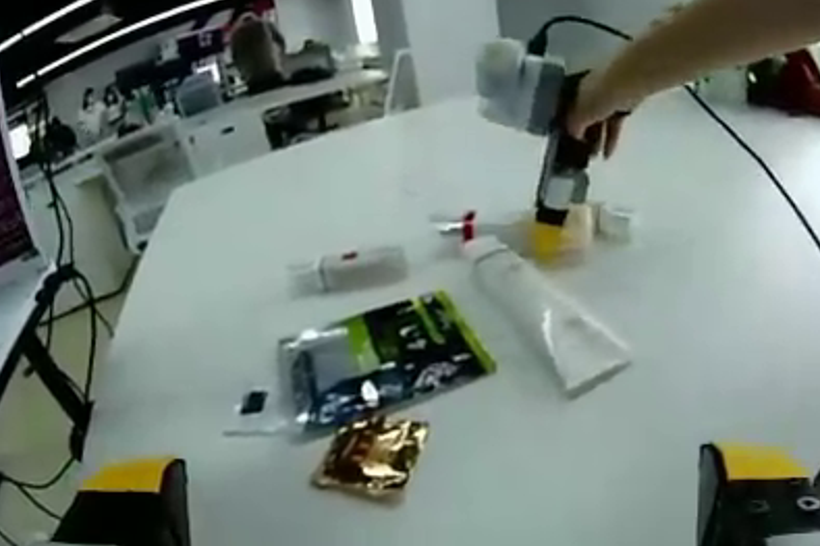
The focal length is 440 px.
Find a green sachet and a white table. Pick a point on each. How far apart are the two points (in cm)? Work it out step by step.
Green sachet: at (385, 360), depth ≈ 33.8 cm
White table: at (598, 501), depth ≈ 20.6 cm
Offset across the image ≈ 14.2 cm
Depth offset = 33.8 − 20.6 = 13.2 cm
Total distance = √(offset across the image² + depth offset²) = √(14.2² + 13.2²) = 19.4 cm
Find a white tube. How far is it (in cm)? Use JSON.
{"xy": [549, 318], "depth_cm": 32.8}
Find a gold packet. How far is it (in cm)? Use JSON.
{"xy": [372, 455], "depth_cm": 25.7}
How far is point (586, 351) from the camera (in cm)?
30.0
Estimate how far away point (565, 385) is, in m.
0.29
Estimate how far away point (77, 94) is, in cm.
382.2
